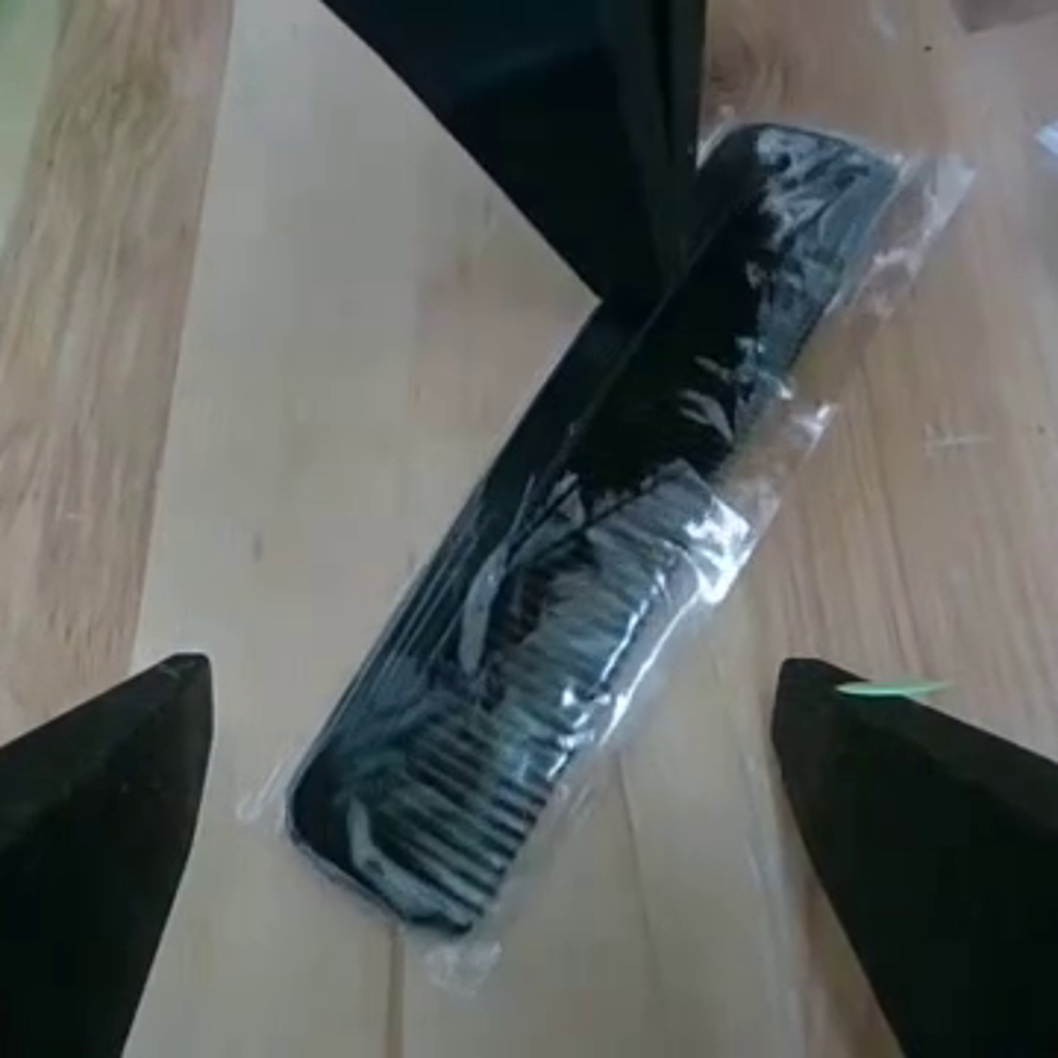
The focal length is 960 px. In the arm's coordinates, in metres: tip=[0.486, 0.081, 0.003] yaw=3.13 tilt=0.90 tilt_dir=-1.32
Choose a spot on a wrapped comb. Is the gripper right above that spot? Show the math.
Wrapped comb: pixel (598, 601)
Going straight down, the gripper lands at: (521, 727)
Error right in the picture ≈ 0.011 m
Error up in the picture ≈ 0.015 m
Picture right, in the arm's axes = (cos(yaw), sin(yaw)) = (cos(3.13), sin(3.13)) = (-1.000, 0.012)
Picture up, in the arm's axes = (-sin(yaw), cos(yaw)) = (-0.012, -1.000)
Move = error right · picture right + error up · picture up = 0.011 · (-1.000, 0.012) + 0.015 · (-0.012, -1.000) = (-0.011, -0.015) m
Goal = tip + move = (0.486, 0.081) + (-0.011, -0.015) = (0.475, 0.066) m
Length of the move = √((-0.011)² + (-0.015)²) = 0.019 m
Lined up (within 0.02 m)? 0.019 < 0.02, so yes
